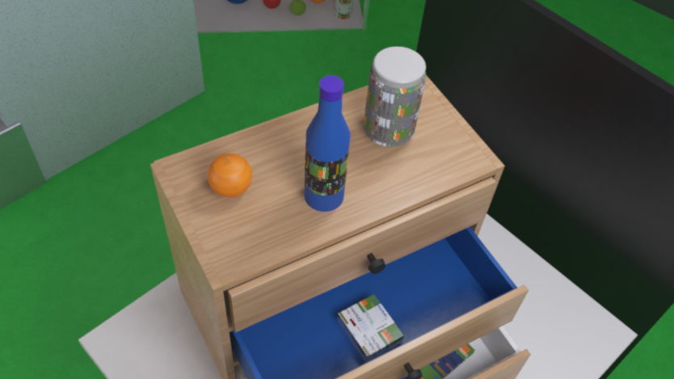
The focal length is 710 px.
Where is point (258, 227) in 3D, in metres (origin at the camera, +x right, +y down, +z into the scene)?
(-0.114, 0.055, 1.028)

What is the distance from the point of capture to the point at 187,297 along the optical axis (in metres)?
1.32

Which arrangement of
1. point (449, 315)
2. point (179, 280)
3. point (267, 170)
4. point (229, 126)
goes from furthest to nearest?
point (229, 126), point (179, 280), point (449, 315), point (267, 170)

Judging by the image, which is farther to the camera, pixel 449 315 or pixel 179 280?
pixel 179 280

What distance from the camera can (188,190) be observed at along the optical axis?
1.06m

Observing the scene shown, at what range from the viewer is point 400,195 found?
107.8 centimetres

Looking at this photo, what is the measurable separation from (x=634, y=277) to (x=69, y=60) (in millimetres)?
1794

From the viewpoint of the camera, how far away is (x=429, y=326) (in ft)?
4.01

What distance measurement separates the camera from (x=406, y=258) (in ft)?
4.27

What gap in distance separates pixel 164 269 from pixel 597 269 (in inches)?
55.59

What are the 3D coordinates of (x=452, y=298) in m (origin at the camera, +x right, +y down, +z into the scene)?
(0.204, 0.192, 1.258)

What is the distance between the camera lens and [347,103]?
46.78 inches

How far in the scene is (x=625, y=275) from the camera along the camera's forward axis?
4.781 ft

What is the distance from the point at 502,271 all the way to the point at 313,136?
1.478 ft

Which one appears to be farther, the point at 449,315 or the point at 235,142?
the point at 449,315

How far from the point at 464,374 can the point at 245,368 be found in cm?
42.2

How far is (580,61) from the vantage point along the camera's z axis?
1256mm

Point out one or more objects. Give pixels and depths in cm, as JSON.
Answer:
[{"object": "bottle", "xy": [326, 149], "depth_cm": 94.1}, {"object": "jar", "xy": [393, 96], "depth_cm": 104.0}, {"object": "box", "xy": [370, 328], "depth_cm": 118.3}]
